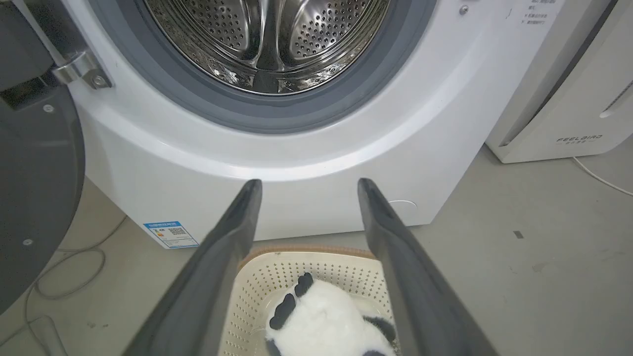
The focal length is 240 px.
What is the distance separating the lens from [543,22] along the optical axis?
0.795 feet

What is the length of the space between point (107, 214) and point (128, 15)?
61.5 centimetres

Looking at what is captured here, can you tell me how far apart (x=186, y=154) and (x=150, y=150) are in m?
0.045

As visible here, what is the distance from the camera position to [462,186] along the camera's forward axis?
0.658 m

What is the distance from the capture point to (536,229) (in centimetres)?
56.0

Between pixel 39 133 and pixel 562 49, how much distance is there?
0.869 meters

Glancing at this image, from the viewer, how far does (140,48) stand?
25.1 centimetres

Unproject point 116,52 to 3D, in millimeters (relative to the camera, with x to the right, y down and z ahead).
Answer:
(-211, -130, 253)

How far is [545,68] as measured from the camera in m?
0.524

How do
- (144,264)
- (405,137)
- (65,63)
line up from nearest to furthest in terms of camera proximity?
(65,63) < (405,137) < (144,264)

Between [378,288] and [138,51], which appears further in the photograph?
[378,288]

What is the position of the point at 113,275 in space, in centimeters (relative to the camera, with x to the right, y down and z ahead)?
(-45.1, 23.2, 53.4)

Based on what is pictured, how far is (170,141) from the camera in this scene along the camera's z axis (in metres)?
0.343

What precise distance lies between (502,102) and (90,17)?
486 mm

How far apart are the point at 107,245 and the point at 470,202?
92.7cm

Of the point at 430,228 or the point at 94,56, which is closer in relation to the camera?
the point at 94,56

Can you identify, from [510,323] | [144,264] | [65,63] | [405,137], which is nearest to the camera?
[65,63]

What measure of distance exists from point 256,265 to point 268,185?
13.7 cm

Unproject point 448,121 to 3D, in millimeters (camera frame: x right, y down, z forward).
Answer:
(189, -72, 332)

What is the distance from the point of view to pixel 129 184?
372 mm

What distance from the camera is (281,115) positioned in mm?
340

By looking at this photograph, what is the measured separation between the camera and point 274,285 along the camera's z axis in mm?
465
